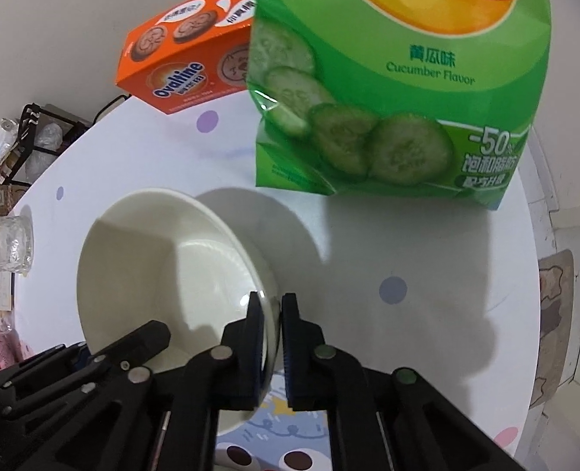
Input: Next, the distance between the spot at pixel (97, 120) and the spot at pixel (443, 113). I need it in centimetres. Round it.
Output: approximately 118 centimetres
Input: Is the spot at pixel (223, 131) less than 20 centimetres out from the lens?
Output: yes
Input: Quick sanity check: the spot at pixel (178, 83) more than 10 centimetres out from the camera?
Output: yes
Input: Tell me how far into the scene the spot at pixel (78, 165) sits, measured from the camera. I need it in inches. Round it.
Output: approximately 7 inches
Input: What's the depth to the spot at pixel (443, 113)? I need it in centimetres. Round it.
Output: approximately 6 centimetres
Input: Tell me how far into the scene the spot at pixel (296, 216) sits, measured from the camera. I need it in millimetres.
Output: approximately 141 millimetres
